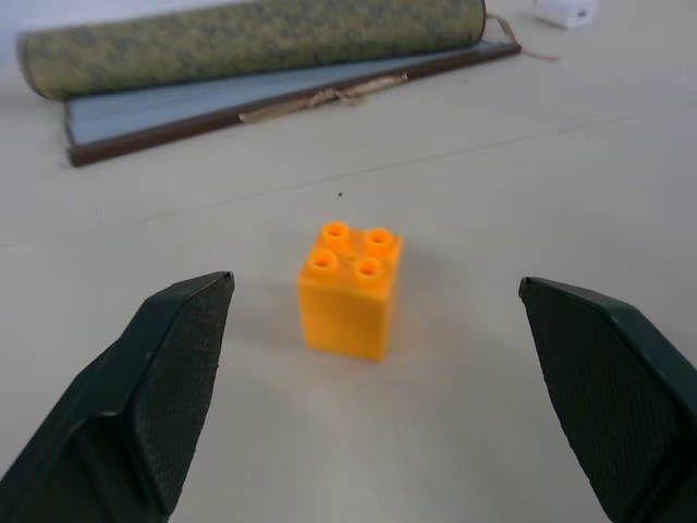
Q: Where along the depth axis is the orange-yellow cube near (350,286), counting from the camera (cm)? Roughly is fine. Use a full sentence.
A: From the viewpoint of this photo, the orange-yellow cube near (350,286) is 14 centimetres away.
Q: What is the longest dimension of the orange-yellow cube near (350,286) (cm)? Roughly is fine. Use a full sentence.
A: Judging from the image, the orange-yellow cube near (350,286) is about 4 centimetres long.
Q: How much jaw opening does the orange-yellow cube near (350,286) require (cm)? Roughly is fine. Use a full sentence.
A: To grasp the orange-yellow cube near (350,286), the gripper must open about 3 centimetres.
